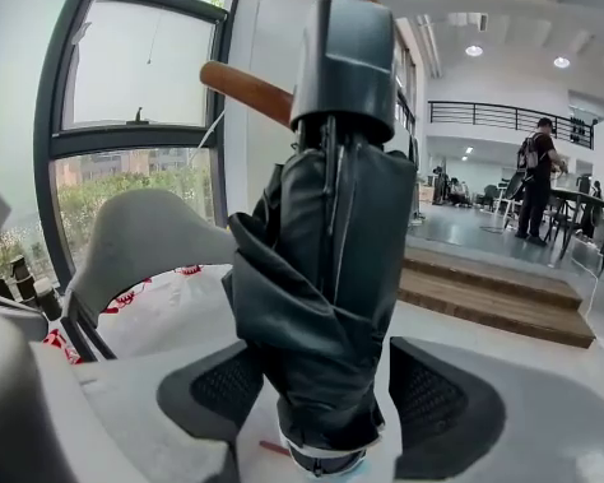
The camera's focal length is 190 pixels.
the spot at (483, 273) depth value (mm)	1047
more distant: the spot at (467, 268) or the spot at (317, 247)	spot at (467, 268)
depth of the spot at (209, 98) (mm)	944
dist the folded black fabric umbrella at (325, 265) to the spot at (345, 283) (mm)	10
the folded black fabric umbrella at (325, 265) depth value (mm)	65
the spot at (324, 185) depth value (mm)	60
